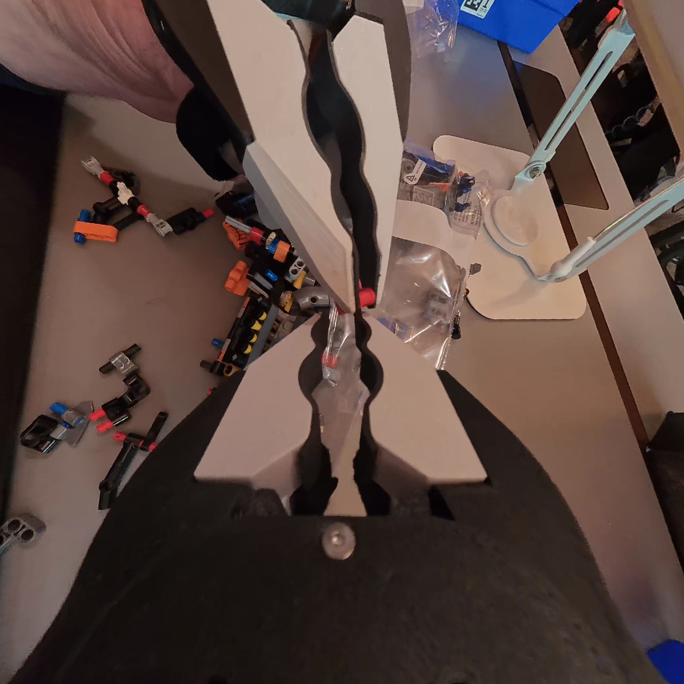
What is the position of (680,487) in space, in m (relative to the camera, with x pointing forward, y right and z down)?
(0.275, 0.325, 0.140)

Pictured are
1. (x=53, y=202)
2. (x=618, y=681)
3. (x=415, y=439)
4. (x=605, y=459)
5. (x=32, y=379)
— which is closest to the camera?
(x=618, y=681)

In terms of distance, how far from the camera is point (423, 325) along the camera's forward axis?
22.7 centimetres

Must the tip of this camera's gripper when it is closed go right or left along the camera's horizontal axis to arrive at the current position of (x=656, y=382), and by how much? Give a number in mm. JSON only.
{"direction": "right", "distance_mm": 367}

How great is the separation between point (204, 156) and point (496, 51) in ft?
1.821

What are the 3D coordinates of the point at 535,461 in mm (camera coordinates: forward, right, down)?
(67, 45, 28)

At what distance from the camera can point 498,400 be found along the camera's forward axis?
0.262 metres

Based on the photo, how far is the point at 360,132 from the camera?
10.5 cm

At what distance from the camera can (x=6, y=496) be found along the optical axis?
0.492 ft

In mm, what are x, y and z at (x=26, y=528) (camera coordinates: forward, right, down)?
(143, -157, 93)

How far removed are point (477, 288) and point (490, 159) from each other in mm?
185

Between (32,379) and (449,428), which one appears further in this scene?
(32,379)

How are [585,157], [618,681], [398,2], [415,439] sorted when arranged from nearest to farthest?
1. [618,681]
2. [415,439]
3. [398,2]
4. [585,157]

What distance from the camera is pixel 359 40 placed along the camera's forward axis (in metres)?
0.103

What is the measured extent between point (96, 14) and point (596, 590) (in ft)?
0.743

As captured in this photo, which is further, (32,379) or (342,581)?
(32,379)

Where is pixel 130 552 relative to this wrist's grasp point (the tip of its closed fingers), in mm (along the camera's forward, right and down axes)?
(-102, -38, 52)

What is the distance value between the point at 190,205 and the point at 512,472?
0.261 m

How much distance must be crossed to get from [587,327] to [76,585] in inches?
16.83

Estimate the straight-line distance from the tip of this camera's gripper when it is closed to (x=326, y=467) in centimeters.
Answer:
11.4

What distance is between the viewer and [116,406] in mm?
169

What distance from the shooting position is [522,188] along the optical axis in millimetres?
349

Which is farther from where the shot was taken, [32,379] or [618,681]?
[32,379]

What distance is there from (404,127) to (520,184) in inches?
12.57

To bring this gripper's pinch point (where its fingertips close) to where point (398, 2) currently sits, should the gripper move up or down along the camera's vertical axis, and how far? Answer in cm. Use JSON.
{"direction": "up", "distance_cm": 11.5}

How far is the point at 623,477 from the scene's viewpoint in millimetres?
282

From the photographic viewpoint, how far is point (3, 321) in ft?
0.513
